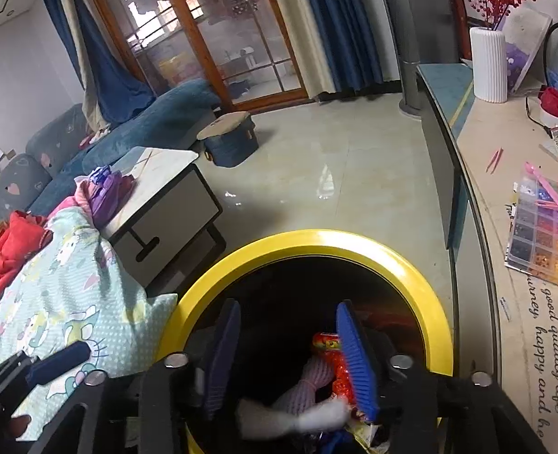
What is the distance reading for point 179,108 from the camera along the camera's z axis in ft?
5.99

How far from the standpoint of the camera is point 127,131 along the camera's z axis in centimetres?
156.6

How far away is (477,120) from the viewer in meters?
0.47

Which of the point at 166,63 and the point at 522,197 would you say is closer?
the point at 522,197

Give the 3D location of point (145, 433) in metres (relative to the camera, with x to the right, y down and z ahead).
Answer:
(-0.031, 0.046, 0.045)

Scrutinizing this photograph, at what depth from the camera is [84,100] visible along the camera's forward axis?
74.10 inches

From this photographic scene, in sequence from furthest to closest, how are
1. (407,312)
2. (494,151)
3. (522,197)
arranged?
(494,151), (522,197), (407,312)

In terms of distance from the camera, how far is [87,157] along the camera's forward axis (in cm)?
181.8

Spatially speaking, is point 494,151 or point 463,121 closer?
point 494,151

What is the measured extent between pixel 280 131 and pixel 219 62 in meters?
1.04

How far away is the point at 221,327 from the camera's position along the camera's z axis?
95 mm

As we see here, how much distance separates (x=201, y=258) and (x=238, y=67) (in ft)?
6.01

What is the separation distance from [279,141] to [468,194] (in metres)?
1.39

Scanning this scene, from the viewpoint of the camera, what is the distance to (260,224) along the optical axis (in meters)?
1.16

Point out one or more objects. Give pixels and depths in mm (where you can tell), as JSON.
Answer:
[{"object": "coffee table", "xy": [163, 195], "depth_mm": 815}, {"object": "white vase", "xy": [489, 63], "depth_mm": 439}, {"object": "bead box", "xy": [550, 240]}, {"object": "white foam net", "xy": [292, 408]}]

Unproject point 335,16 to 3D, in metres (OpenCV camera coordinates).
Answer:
(0.319, -1.251, 1.287)

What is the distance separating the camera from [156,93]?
232.7cm

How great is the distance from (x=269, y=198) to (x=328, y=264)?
39.41 inches
